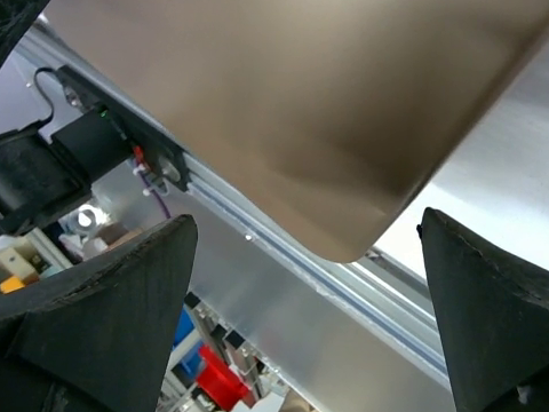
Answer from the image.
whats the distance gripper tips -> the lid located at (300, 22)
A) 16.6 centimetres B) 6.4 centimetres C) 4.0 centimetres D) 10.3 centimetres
B
